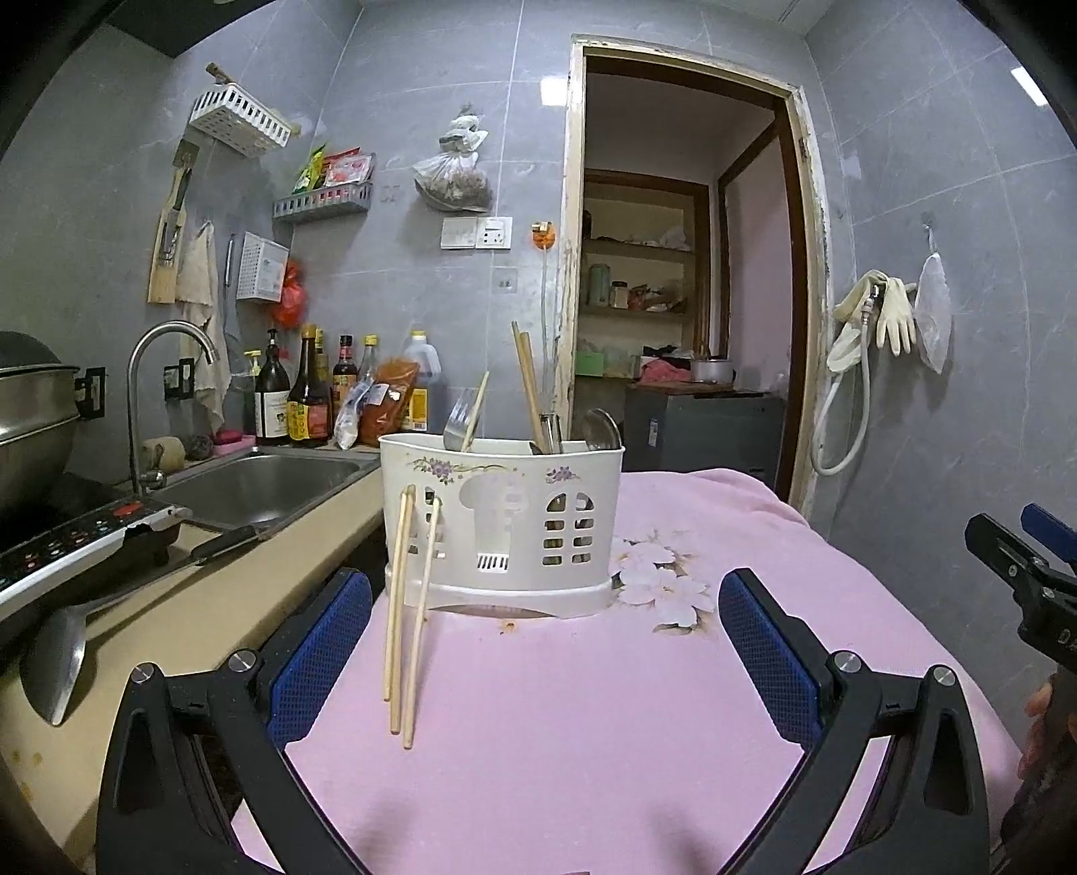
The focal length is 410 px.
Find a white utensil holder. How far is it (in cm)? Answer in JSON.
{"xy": [525, 530], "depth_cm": 28.8}
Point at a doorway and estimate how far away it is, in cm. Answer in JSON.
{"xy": [641, 214], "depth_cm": 209.7}
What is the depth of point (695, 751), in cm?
16.6
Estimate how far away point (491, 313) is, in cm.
93.7
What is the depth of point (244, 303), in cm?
75.4
